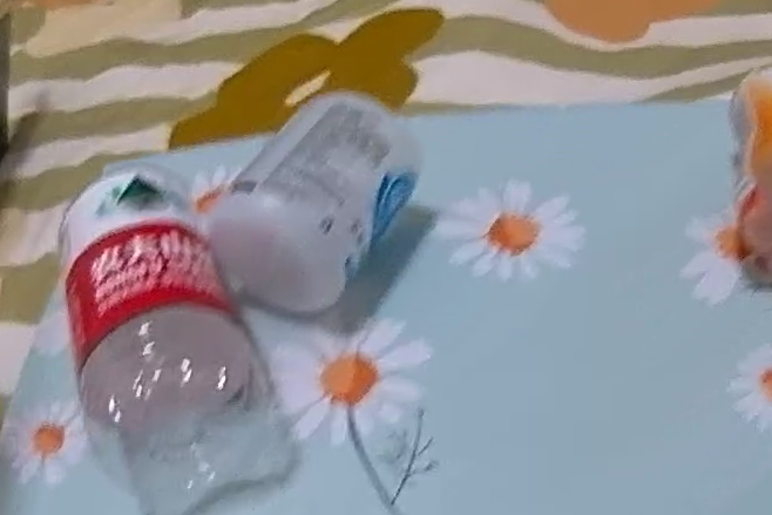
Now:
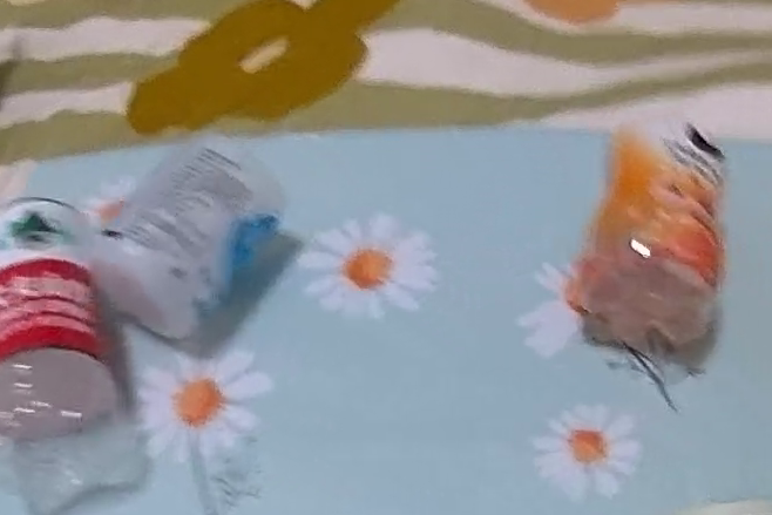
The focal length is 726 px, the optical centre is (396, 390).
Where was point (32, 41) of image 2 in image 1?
[56, 93]
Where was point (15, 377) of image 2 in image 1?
[139, 343]
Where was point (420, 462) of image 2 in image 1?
[615, 417]
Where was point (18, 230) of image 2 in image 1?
[121, 195]
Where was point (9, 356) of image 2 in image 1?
[129, 320]
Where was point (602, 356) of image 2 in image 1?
[767, 299]
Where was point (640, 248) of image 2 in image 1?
out of view
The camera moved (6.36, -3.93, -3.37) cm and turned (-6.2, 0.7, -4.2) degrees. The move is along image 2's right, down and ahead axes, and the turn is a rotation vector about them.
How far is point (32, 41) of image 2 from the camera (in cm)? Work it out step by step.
Match in image 1: (56, 93)
Lens distortion: too large to triangulate
Estimated depth ≈ 77.7 cm
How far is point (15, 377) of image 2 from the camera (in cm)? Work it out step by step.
Match in image 1: (139, 343)
Lens distortion: too large to triangulate
Estimated depth ≈ 24.7 cm
